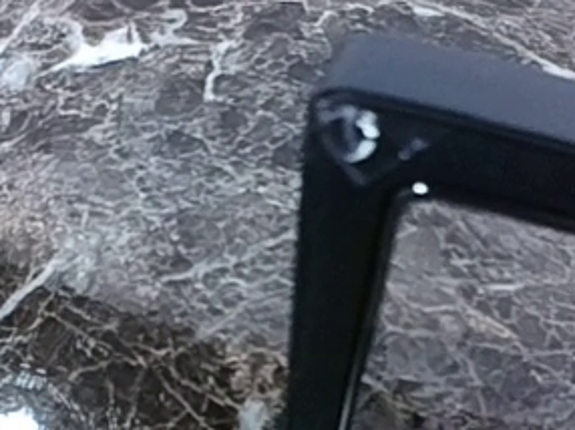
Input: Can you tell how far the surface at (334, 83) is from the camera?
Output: 4.3 cm
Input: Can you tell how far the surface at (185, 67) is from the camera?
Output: 13.9 cm
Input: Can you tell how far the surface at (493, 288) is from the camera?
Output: 11.6 cm
